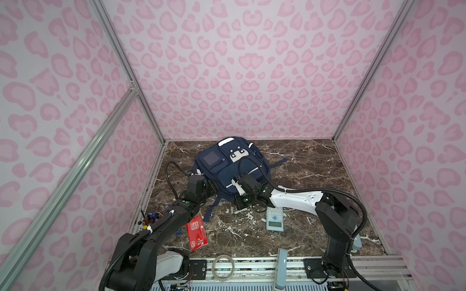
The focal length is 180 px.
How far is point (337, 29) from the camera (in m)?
0.786
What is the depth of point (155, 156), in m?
1.204
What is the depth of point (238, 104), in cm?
106.4
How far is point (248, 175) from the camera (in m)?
0.704
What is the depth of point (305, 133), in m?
1.246
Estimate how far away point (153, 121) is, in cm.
112.1
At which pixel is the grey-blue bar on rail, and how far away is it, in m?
(283, 253), 0.756 m
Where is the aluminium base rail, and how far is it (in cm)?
(246, 269), 76.1 cm
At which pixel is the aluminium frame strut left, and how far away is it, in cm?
(86, 156), 63.9 cm
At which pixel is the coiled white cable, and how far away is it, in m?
(212, 265), 0.739 m
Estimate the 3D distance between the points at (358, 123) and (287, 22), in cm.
67.4
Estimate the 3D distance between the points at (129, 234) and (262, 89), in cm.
87.9
